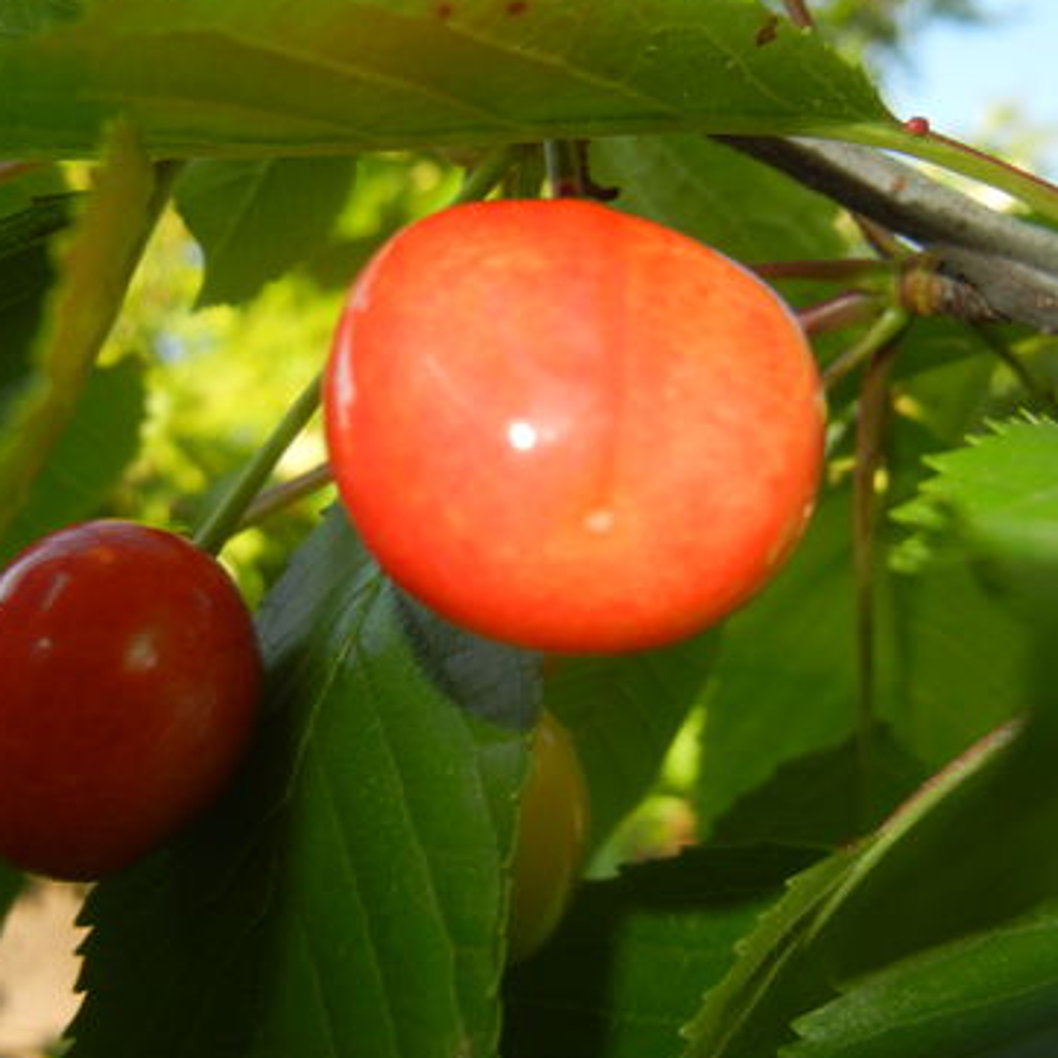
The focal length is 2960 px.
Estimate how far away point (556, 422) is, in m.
0.145
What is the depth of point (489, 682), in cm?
17.5
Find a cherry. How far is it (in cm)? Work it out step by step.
Location: (571, 425)
Edges: (337, 337), (811, 507)
Size in the image = sqrt((811 - 337)^2 + (507 - 337)^2) = 504 px
Real size: about 2.5 cm
Distance = focal length * real size / size in the image = 2960 * 2.5 / 504 = 14.7 cm
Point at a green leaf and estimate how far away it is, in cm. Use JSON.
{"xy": [296, 977], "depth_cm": 17.6}
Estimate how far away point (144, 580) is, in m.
0.179
